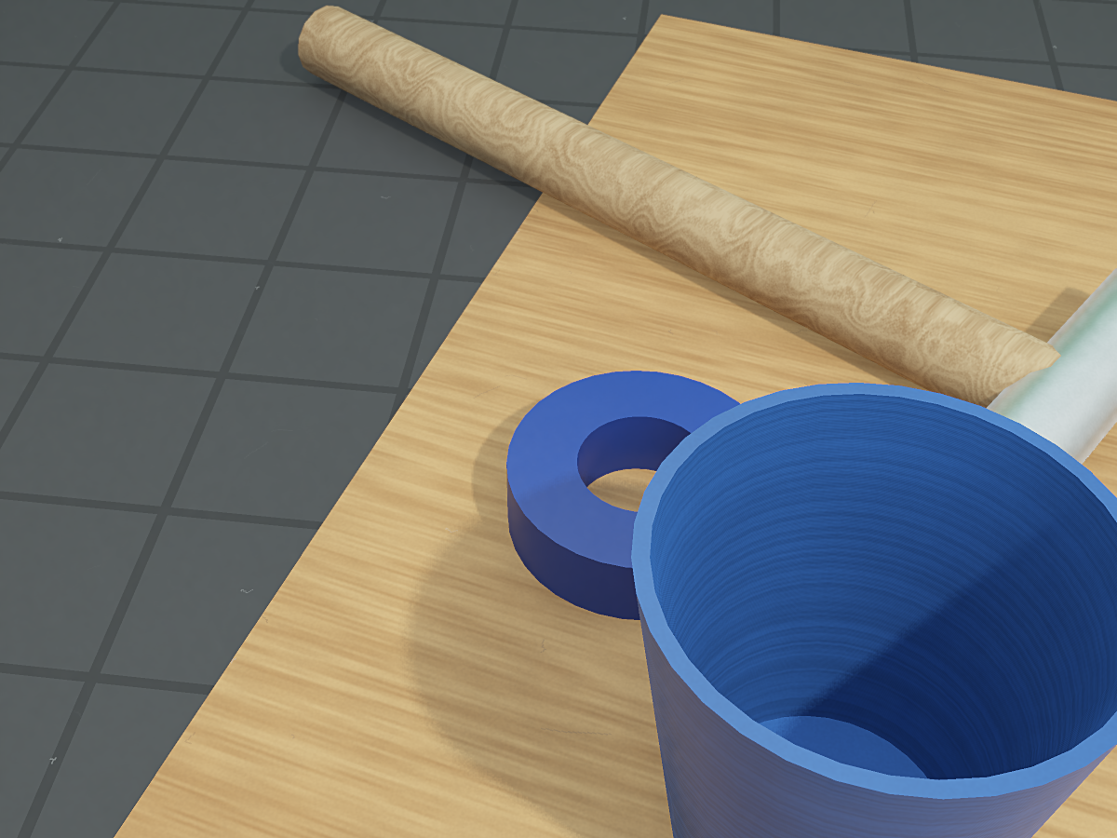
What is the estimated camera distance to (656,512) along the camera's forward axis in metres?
0.23

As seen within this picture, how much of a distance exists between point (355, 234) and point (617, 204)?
8.3cm

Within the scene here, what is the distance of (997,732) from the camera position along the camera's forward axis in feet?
0.87

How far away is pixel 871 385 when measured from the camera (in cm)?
25.2

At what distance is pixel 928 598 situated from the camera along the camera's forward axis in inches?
10.71

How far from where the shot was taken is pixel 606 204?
41.6 cm

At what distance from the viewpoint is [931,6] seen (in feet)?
1.77

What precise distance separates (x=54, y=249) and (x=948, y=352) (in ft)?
0.87

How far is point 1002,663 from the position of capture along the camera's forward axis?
262 mm

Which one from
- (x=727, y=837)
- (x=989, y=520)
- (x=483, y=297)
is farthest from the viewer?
(x=483, y=297)

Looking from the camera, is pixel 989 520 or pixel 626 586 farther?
pixel 626 586

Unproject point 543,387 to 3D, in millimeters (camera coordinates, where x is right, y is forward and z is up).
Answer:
(-4, 380, 9)

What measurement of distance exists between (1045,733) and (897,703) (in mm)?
46

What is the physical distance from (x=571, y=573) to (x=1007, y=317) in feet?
0.55

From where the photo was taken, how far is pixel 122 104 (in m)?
0.48

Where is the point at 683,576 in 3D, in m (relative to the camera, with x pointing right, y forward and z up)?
(0.023, 0.252, -0.029)

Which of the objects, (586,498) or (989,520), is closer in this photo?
(989,520)
